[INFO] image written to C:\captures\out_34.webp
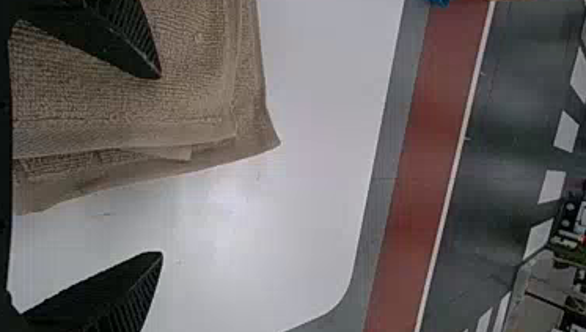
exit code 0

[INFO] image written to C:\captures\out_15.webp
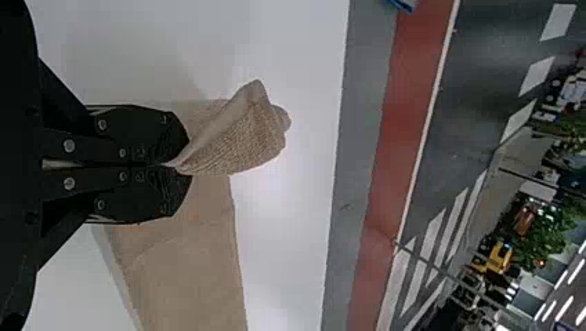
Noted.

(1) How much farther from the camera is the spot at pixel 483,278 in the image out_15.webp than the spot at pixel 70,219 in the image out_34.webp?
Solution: 7.68 meters
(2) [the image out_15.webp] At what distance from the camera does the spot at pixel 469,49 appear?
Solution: 3.03 meters
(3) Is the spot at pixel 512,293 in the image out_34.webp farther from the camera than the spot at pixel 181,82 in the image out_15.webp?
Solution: yes
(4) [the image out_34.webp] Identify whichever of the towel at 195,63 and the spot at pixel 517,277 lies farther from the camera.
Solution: the spot at pixel 517,277
